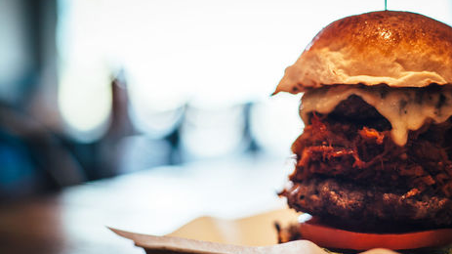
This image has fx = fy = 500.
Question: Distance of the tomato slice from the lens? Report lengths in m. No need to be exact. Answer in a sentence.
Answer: That's 0.23 m.

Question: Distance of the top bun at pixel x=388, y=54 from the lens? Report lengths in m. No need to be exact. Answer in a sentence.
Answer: That's 0.24 m.

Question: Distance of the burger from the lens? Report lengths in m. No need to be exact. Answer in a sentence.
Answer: That's 0.24 m.

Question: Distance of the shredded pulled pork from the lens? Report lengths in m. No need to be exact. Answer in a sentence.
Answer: That's 0.24 m.

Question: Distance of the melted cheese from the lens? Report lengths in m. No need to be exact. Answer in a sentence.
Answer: That's 0.24 m.

